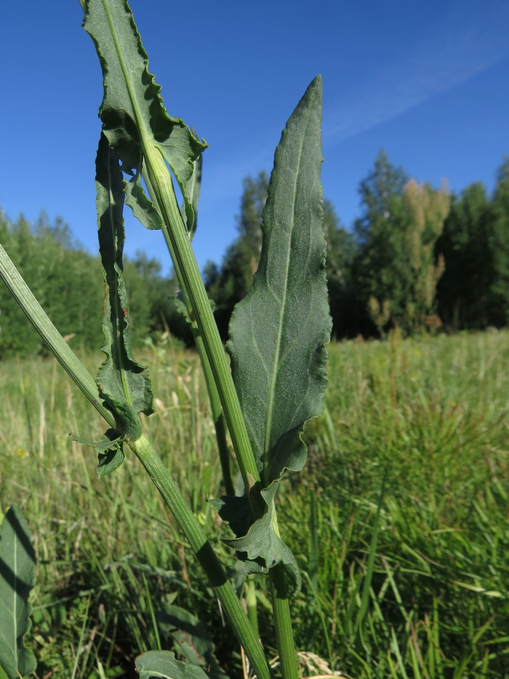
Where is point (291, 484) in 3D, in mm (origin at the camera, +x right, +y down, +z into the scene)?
(153, 599, 1976)

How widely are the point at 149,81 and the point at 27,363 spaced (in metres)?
3.59

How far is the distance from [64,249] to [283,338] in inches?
310

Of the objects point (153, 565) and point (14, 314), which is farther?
point (14, 314)

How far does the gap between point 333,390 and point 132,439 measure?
2473mm

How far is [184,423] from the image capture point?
209cm

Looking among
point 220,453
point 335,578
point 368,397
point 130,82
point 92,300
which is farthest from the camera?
point 92,300

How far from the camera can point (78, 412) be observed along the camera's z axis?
2.88 m

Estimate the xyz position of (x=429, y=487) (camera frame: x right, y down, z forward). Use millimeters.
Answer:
(567, 479, 1552)

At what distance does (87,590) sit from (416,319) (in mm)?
4422

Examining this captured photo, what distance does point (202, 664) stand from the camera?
34.7 inches

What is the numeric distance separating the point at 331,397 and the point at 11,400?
2.26 metres

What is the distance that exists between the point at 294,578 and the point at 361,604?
52cm

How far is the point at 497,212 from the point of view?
840 inches

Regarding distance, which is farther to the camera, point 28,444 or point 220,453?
point 28,444

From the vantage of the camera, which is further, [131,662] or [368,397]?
[368,397]

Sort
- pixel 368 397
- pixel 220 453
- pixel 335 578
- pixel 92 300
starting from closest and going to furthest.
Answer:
pixel 220 453
pixel 335 578
pixel 368 397
pixel 92 300

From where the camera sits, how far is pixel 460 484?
1.54 metres

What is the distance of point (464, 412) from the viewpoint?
2.17 metres

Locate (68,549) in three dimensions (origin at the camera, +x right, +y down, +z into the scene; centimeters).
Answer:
(-56, 63, 143)

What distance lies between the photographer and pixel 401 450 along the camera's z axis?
5.63 feet

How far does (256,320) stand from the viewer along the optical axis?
0.57 meters

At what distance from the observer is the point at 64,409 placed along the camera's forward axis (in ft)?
10.0
